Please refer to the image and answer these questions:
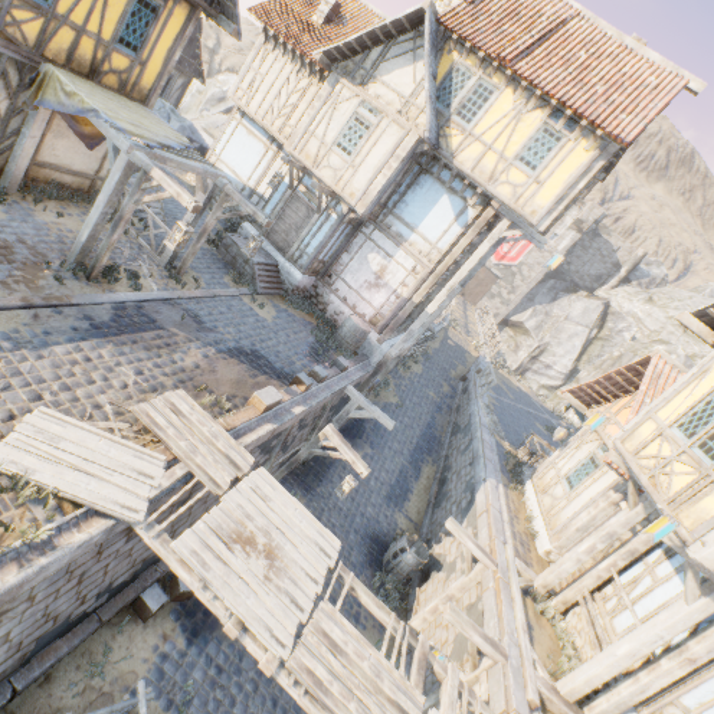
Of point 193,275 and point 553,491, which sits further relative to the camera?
point 553,491

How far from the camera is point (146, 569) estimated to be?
29.3ft

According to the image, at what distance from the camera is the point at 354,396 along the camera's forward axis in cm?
1383

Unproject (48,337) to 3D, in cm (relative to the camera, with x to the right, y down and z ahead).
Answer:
(-537, -36, 773)

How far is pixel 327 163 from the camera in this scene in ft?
50.3

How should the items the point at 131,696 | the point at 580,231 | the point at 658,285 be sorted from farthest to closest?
the point at 658,285 > the point at 580,231 > the point at 131,696

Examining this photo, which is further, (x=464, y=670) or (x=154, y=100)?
(x=154, y=100)

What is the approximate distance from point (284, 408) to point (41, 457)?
17.8ft

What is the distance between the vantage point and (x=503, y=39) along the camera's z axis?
13564 millimetres

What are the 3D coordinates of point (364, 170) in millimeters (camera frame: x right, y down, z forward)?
(238, -6208, 14840)

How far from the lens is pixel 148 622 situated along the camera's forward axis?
882 centimetres

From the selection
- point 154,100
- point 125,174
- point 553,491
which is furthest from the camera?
point 553,491

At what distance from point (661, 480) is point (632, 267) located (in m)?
46.0

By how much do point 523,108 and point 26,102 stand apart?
12884 millimetres

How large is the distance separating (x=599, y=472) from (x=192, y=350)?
1210 centimetres

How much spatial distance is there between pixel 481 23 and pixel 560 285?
40.3 metres

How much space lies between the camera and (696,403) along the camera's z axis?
9637 mm

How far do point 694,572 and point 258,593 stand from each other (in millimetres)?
7084

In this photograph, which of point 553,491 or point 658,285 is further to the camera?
point 658,285

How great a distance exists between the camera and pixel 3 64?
8536 mm

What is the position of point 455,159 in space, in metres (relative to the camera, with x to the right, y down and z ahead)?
(3.10, -6.31, 14.33)

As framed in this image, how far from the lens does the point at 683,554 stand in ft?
26.4

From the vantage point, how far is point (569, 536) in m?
13.6
